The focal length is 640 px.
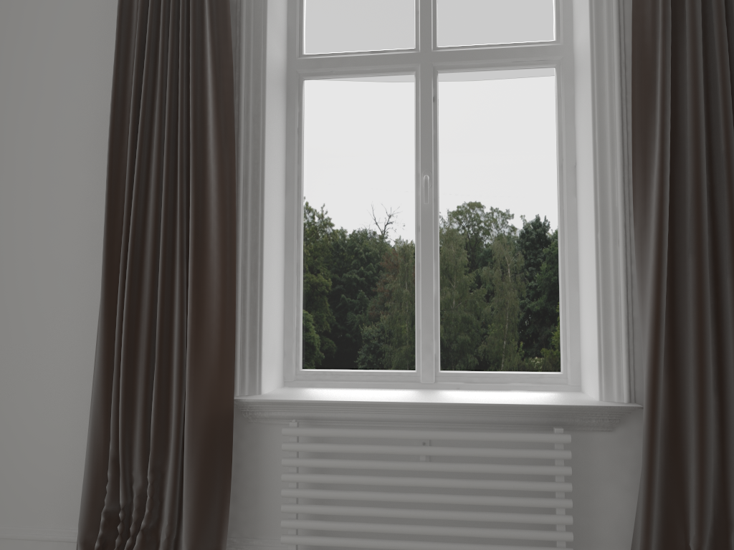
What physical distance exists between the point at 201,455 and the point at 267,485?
26cm

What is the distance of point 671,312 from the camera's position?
191cm

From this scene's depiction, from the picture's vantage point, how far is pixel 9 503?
223cm

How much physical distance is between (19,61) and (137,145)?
676 millimetres

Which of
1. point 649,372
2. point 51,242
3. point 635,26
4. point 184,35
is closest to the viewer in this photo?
point 649,372

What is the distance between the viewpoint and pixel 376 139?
2.52 metres

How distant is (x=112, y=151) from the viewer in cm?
215

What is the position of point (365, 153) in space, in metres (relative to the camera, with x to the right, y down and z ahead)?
(0.00, -0.48, 2.52)

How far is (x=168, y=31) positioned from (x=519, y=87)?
4.28 ft

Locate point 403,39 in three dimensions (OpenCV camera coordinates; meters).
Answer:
(0.15, -0.94, 2.54)

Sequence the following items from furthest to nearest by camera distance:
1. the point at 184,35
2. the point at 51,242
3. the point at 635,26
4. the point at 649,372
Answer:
the point at 51,242, the point at 184,35, the point at 635,26, the point at 649,372

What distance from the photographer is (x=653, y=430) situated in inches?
71.4

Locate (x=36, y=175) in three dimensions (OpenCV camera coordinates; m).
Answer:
(-1.20, -0.36, 2.31)

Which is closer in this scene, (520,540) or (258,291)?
(520,540)

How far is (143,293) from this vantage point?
6.86ft

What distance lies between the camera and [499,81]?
2472 mm

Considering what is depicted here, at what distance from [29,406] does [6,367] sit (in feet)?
0.55

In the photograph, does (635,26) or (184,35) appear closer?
(635,26)

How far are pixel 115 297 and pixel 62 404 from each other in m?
0.46

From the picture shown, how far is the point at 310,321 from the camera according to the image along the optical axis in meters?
2.50

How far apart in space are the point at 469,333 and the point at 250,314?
826 millimetres

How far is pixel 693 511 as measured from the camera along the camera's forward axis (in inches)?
70.6
